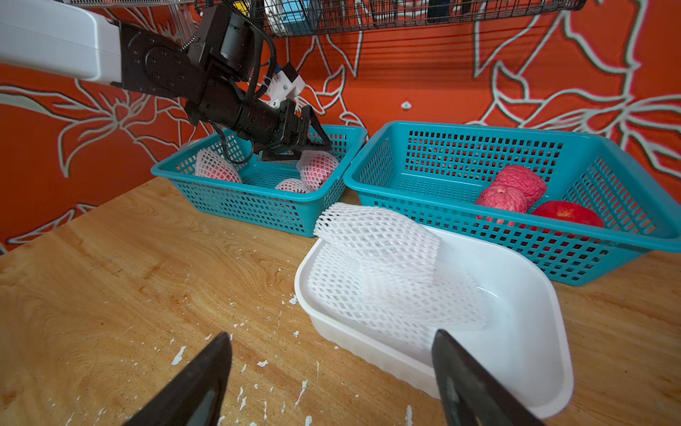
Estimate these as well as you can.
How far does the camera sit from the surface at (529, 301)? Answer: 0.248 m.
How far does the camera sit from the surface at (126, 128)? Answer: 0.618 m.
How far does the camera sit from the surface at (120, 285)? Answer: 0.365 m.
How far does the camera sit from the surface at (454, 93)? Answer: 0.455 m.
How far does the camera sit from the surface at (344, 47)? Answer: 0.510 m.
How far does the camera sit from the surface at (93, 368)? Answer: 0.272 m.
